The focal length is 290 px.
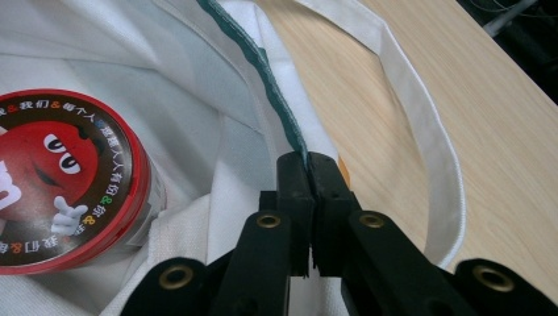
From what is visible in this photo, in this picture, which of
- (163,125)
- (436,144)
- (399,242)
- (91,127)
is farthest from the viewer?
(436,144)

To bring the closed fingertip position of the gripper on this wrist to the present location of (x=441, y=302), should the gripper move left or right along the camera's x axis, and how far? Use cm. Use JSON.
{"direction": "right", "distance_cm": 1.9}

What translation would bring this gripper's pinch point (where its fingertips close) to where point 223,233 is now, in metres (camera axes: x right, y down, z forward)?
(-0.035, 0.029, 0.022)

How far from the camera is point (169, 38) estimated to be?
0.508ft

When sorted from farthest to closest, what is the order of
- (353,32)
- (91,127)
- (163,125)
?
(353,32), (163,125), (91,127)

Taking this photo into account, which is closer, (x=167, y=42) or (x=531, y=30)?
(x=167, y=42)

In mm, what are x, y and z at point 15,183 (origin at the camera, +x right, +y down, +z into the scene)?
(-84, 8, 91)

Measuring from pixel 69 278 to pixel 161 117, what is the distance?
3.99 inches

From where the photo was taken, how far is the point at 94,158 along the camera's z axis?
10.0 centimetres

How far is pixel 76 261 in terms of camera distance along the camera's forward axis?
9.4 cm

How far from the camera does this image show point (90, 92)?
0.597 feet

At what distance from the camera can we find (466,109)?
0.857 ft

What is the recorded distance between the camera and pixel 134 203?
4.09 inches

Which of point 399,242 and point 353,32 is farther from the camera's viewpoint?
point 353,32

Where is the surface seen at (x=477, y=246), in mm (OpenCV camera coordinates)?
(152, 68, 217)

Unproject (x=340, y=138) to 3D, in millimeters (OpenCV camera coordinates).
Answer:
(47, -14, 218)

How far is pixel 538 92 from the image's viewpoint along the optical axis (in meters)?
0.294

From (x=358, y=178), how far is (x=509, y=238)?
0.136 metres

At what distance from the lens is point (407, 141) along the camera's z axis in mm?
233

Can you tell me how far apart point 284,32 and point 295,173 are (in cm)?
18.1

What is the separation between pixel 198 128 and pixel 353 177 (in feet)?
0.378

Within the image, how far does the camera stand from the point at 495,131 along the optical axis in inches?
10.29

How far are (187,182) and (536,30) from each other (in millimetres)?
1991

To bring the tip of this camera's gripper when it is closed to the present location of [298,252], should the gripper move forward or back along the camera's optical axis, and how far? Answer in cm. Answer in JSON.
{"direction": "back", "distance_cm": 3.2}

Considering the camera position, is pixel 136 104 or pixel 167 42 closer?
pixel 167 42

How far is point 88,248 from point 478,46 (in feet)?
1.201

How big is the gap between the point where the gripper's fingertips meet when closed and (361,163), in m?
0.116
